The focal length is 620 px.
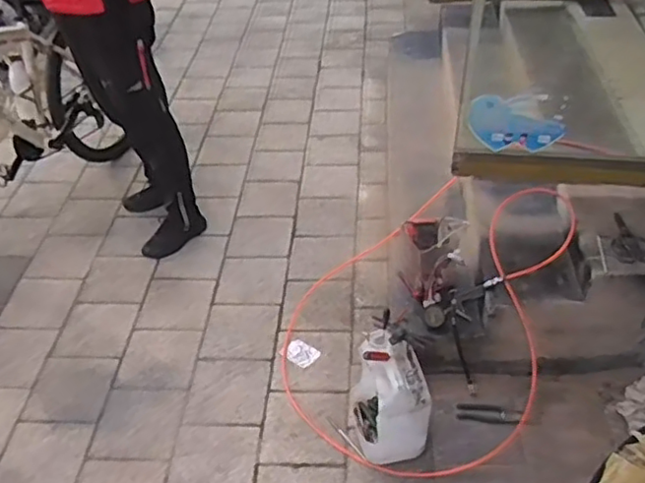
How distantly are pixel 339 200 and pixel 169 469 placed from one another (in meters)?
1.29

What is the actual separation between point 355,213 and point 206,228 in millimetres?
591

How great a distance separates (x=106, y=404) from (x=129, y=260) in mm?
636

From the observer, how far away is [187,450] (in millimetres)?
1741

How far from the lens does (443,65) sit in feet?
9.27

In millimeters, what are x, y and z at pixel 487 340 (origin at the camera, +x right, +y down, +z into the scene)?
(481, 292, 1753)

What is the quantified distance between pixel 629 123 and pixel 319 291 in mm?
1179

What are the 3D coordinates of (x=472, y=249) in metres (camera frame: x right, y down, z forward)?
(0.459, 0.030, 1.877)

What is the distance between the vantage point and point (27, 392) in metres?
1.88

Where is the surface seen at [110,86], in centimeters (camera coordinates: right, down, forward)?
(-64.3, -46.5, 195.5)

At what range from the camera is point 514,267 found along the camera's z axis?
173.3 cm

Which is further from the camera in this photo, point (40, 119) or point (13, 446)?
point (40, 119)

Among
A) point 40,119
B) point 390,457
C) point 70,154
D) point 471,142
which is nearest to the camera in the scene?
point 390,457

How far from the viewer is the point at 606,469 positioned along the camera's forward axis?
129.6 centimetres

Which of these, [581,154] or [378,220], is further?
[378,220]

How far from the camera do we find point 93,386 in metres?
1.91

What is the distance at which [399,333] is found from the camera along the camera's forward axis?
4.952ft

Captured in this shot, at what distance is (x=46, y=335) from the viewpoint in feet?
6.74

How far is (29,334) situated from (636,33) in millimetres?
2527

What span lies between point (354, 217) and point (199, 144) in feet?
2.83

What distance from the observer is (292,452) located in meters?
1.70

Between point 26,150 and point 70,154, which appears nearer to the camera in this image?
point 26,150

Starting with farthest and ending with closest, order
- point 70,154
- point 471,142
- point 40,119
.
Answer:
1. point 70,154
2. point 40,119
3. point 471,142
